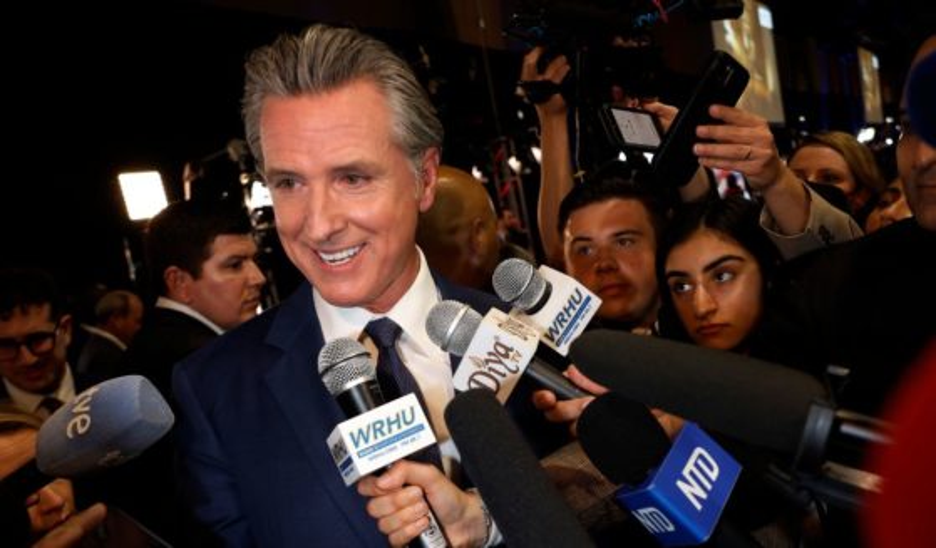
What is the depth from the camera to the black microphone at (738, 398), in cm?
46.5
